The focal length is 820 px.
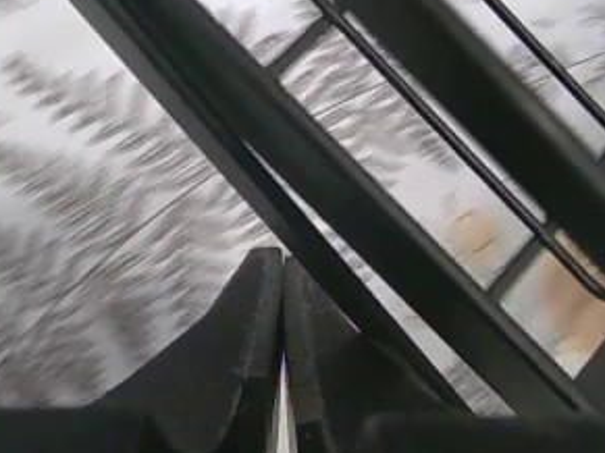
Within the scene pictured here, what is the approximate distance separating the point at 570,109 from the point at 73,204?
13.3cm

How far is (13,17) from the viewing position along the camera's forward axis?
0.191m

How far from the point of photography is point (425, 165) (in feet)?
0.691

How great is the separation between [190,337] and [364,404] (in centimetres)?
2.9

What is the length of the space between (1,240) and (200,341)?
10.5 centimetres

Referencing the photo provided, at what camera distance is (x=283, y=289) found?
0.422 feet

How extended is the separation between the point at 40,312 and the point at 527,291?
121 millimetres

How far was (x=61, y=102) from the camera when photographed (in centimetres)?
19.3

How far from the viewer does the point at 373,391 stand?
8.6 cm

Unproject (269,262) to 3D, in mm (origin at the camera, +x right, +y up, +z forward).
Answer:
(-6, -6, 140)

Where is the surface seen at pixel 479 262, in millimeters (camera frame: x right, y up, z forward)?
(45, -9, 212)

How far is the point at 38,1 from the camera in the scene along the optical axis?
19.3 cm

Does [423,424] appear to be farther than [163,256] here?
No

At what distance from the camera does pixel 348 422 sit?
0.250ft

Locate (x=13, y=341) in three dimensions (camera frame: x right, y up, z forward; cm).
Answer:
(-6.6, -2.6, 18.7)

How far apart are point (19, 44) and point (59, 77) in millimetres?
12

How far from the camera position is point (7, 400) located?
0.609 feet

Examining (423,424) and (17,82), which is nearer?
(423,424)

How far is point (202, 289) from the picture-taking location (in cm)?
19.6
